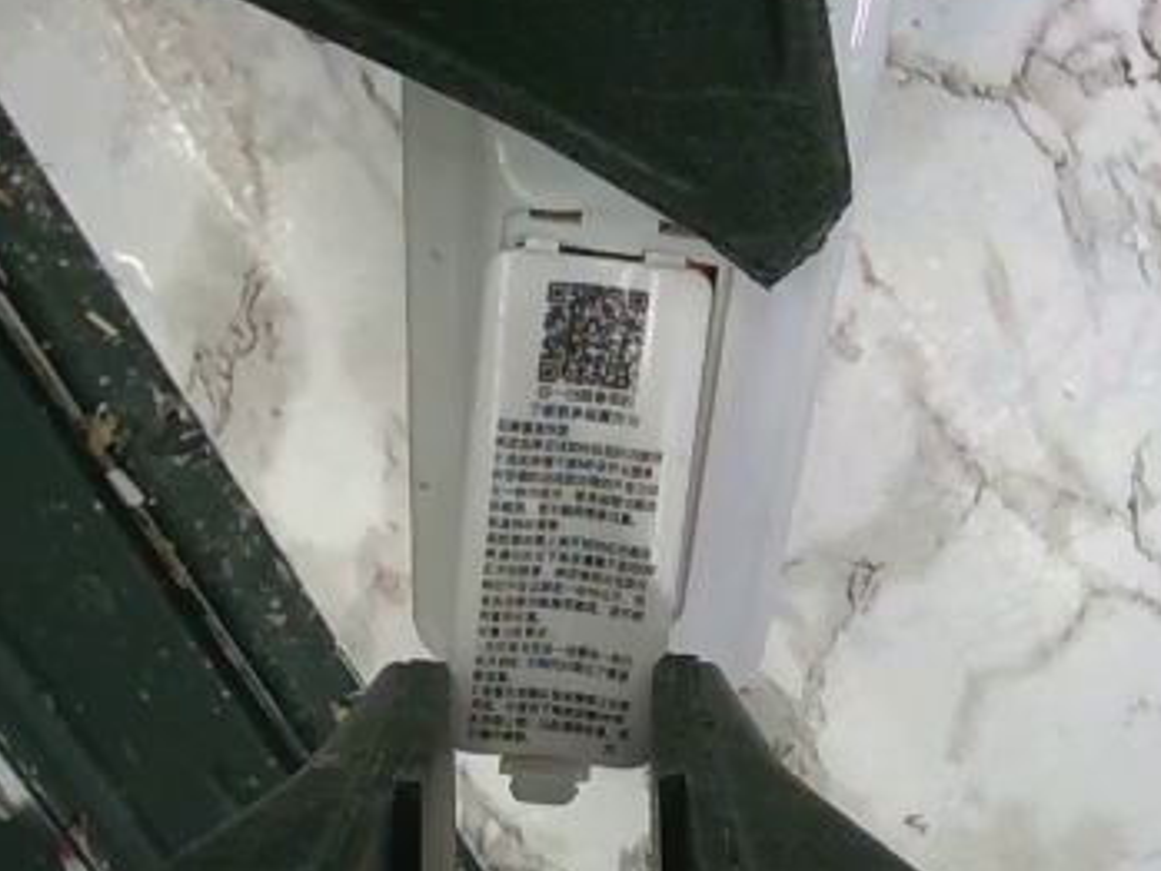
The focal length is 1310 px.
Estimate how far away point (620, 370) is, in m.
0.14
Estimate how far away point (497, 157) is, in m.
0.13
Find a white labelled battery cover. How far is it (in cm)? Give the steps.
Location: (593, 344)
Edges: (550, 760), (600, 261)
Apparent span = sqrt((600 - 550)**2 + (760 - 261)**2) = 501 px
Actual span ~ 5.5 cm
Depth = focal length * actual span / apparent span = 1310 * 5.5 / 501 = 14.4 cm
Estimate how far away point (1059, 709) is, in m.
0.34
